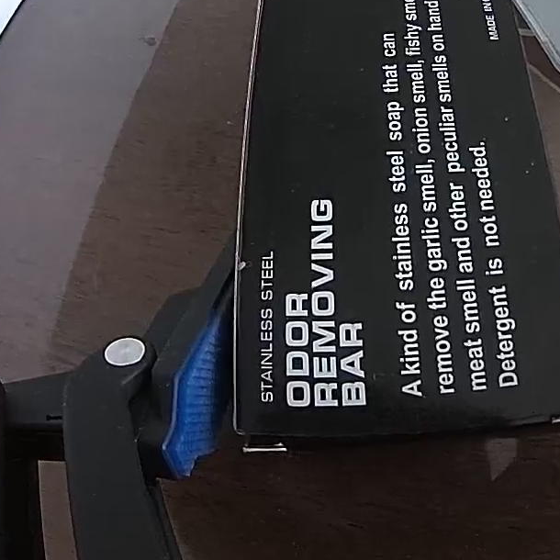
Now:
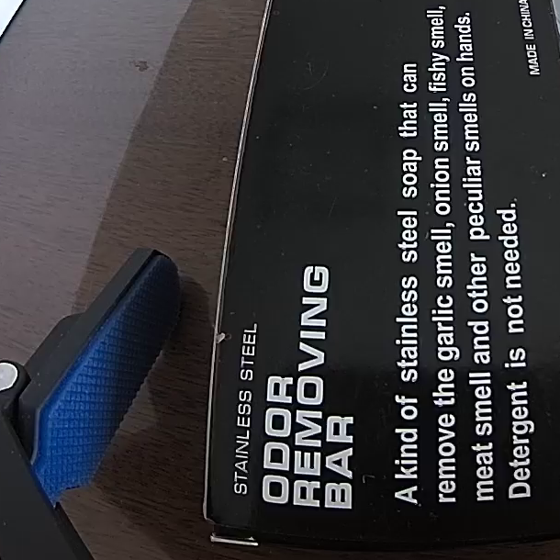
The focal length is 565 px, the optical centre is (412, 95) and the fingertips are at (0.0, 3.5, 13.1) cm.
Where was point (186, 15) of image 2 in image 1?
out of view
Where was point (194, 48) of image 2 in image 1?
[194, 24]
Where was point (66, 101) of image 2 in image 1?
[78, 72]
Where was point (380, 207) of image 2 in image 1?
[371, 149]
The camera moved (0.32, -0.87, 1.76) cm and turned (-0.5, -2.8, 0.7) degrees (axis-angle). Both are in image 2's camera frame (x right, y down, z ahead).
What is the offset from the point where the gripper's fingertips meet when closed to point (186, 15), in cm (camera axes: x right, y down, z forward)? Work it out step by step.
In image 1: out of view, so can't triangulate
Depth by eye ~ 15.4 cm
Right of the camera ~ -6.6 cm
Down from the camera ~ -2.3 cm
From the fingertips = (right, down, depth) - fingertips = (-6.6, -2.3, 15.4) - (0.0, 3.5, 13.1) = (-6.6, -5.8, 2.3) cm
Between the fingers? no
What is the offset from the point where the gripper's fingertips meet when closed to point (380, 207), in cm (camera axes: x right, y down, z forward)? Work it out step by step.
In image 1: (371, 149)
Lens distortion: small
Without the rotation = (371, 149) rotated by (0.5, 2.8, -0.7) degrees = (399, 144)
Parallax in y = 144 - 207 = -63 px
Pixels from centre = 144 - 95 = 49 px
Depth = (focal length * move down - pixels from centre * move ahead) / parallax = (565 * (-0.87) - 49 * 1.76) / (-63) = (-491.55 - 86.24) / (-63) = -577.79 / (-63) = 9.2 cm
Right of the camera = (x - centre x) * depth / focal length = (380 - 412) * 9.2 / 565 = -0.5 cm
Down from the camera = (y - centre y) * depth / focal length = (207 - 95) * 9.2 / 565 = 1.8 cm
From the fingertips = (right, down, depth) - fingertips = (-0.5, 1.8, 9.2) - (0.0, 3.5, 13.1) = (-0.5, -1.7, -3.9) cm
Between the fingers? no
